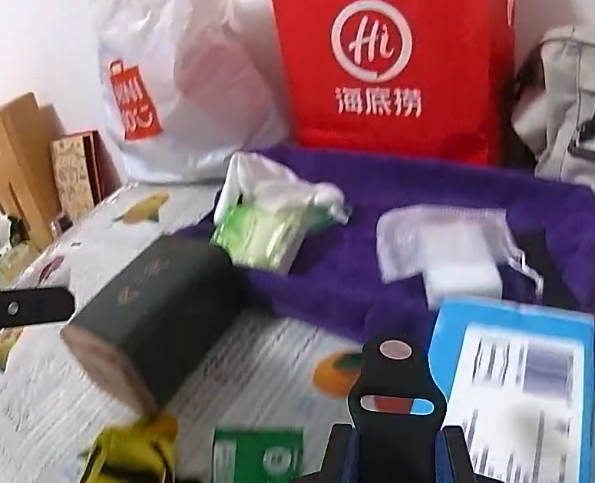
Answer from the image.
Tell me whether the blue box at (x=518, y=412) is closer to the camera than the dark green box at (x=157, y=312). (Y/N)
Y
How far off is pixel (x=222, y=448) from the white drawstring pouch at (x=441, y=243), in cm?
21.2
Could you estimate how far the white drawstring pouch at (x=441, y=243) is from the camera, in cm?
34.1
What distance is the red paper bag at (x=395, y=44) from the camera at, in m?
0.422
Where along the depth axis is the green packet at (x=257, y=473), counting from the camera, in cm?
24.4
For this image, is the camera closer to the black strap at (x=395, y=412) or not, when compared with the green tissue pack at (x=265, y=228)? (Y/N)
Y
